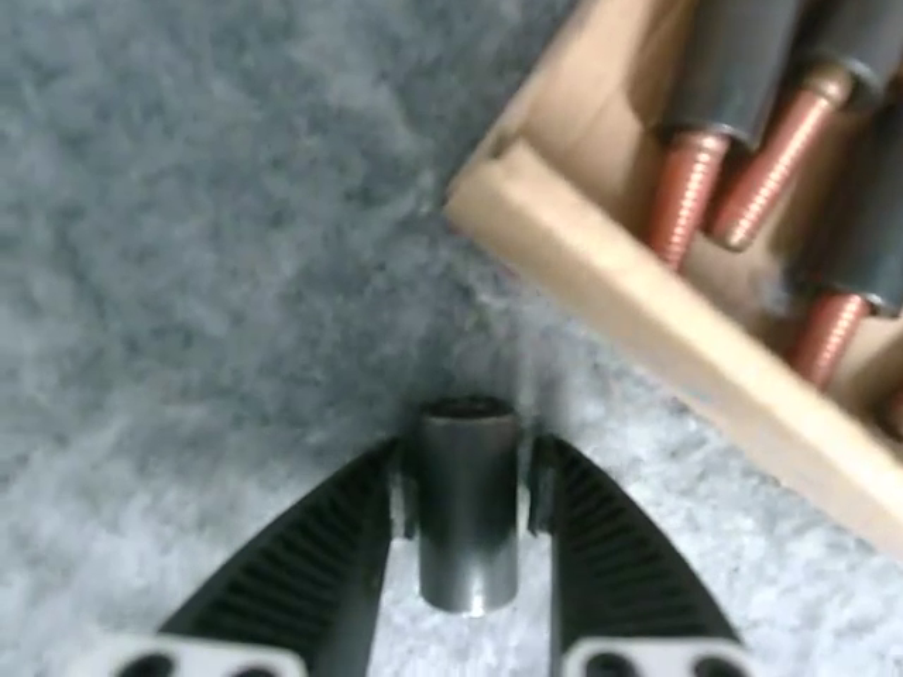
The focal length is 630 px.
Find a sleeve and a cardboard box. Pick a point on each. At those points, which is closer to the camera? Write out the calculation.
Sleeve: at (466, 514), depth ≈ 10.1 cm
Cardboard box: at (635, 303), depth ≈ 6.4 cm
Compare the depths: 6.4 < 10.1
Answer: cardboard box
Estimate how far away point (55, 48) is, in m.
0.10
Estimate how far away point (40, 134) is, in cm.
10.0
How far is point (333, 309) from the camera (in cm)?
10.9
